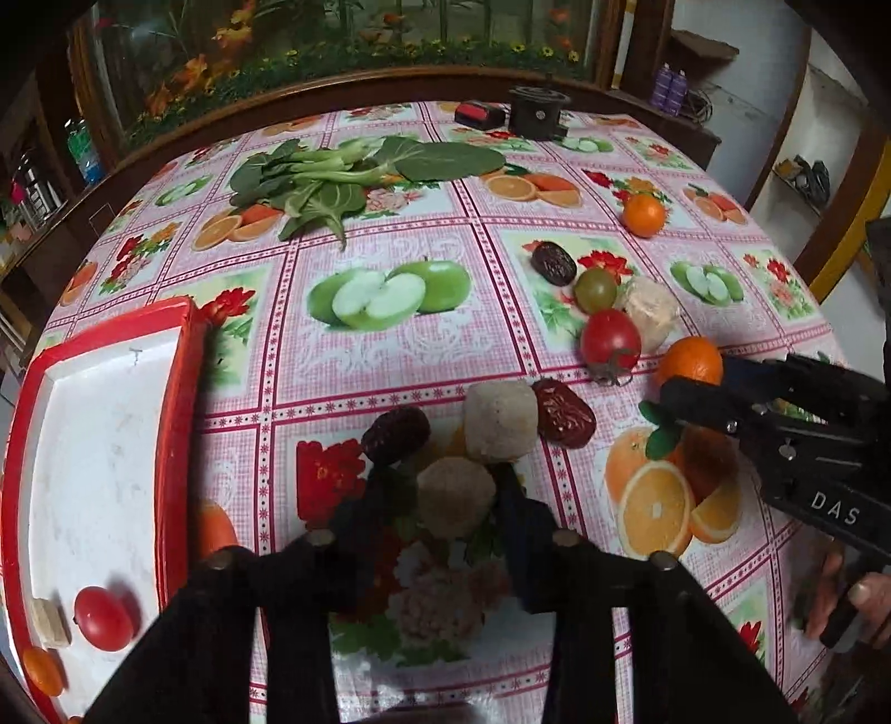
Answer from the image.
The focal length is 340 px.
For a narrow frame that holds only half the photo, left or right, which half should go in so the part of the red-rimmed white tray located at (179, 390) is included?
A: left
B: right
Answer: A
Suppose the picture is rotated 270 degrees clockwise. Is the red-rimmed white tray located at (179, 390) then in the top or bottom half?
A: bottom
B: top
Answer: A
